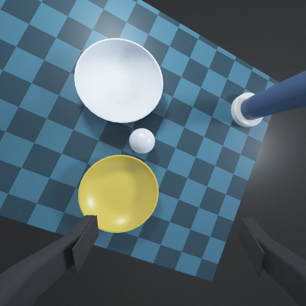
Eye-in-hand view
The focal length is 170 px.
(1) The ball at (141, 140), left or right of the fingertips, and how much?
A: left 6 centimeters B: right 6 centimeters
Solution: A
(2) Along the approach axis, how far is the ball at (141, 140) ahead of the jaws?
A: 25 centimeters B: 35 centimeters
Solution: A
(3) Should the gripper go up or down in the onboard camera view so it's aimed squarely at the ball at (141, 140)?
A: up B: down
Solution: A
